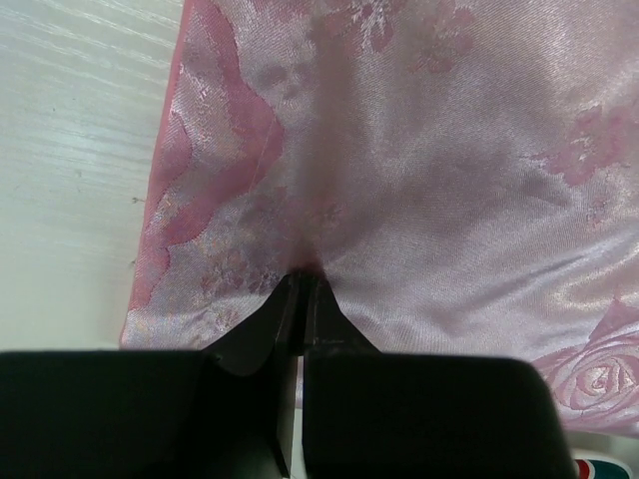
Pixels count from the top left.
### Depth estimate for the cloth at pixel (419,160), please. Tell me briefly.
Roughly 117 mm from the viewpoint.

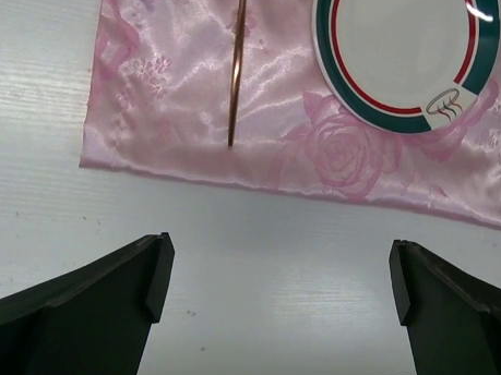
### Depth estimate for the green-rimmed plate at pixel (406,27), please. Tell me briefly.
Roughly 416 mm from the viewpoint.

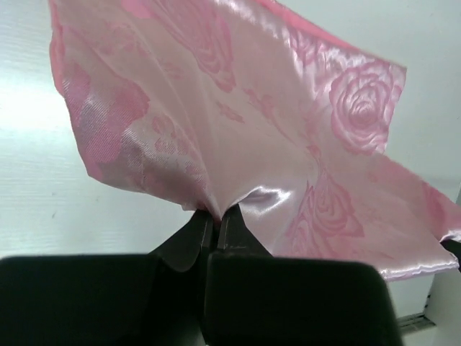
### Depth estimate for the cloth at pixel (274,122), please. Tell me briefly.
Roughly 392 mm from the viewpoint.

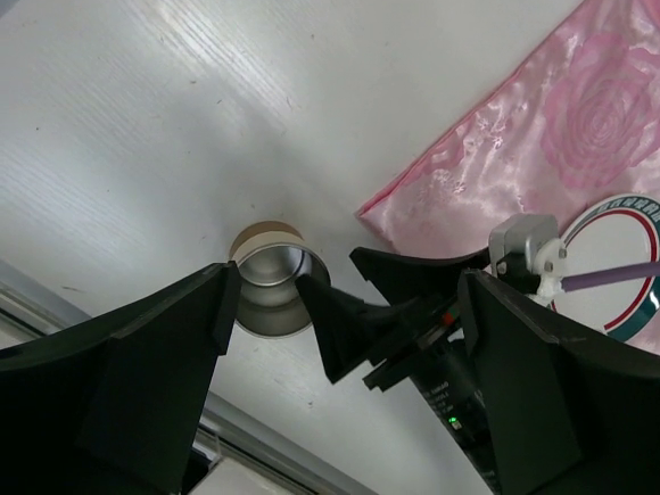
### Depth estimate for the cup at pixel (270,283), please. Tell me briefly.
Roughly 384 mm from the viewpoint.

